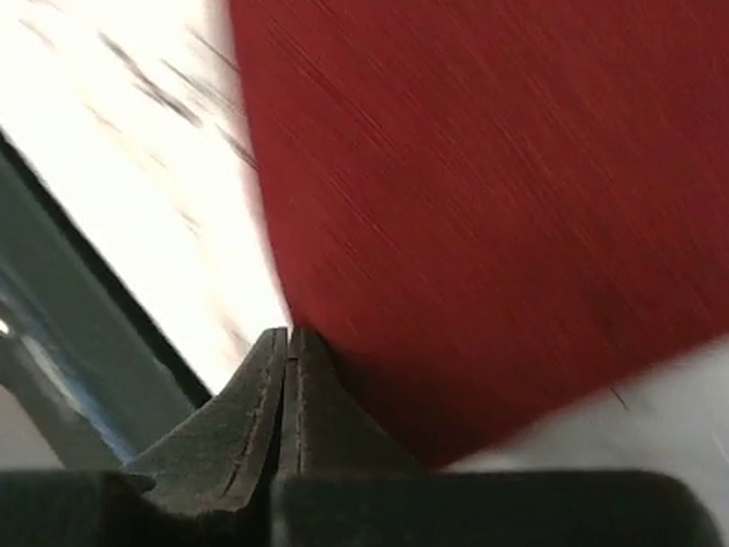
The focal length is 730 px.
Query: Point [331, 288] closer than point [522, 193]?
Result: No.
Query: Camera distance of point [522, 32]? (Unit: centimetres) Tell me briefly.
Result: Roughly 9.3 centimetres.
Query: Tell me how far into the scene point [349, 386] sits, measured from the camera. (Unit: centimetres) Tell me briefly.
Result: 14.5 centimetres, roughly.
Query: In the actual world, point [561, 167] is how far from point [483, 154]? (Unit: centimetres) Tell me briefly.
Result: roughly 1.1 centimetres
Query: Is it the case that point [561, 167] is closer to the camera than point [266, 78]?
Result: Yes.
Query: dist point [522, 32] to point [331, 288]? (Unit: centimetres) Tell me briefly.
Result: Approximately 6.1 centimetres.
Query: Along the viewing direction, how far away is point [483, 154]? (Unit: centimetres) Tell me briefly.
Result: Looks like 10.5 centimetres.
